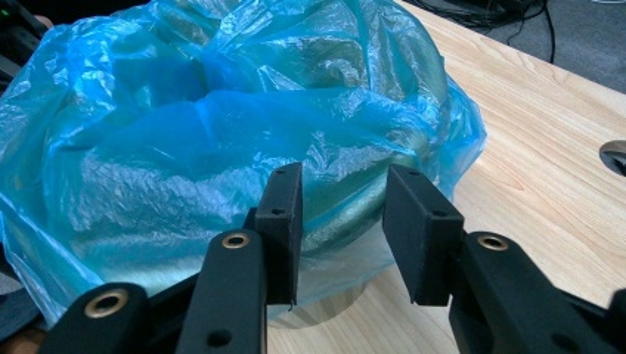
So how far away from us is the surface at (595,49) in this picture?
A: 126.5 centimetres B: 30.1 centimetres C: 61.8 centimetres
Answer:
A
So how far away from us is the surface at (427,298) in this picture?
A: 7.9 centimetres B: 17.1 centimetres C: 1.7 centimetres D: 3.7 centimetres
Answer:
A
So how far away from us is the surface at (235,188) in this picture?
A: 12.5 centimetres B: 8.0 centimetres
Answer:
A
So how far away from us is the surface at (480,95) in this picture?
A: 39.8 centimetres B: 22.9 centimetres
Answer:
A
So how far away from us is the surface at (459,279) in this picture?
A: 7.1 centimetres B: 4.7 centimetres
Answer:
A
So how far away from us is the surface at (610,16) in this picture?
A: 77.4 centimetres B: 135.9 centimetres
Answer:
B
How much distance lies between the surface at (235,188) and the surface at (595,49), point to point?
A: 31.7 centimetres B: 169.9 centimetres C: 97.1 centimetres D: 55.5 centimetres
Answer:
B
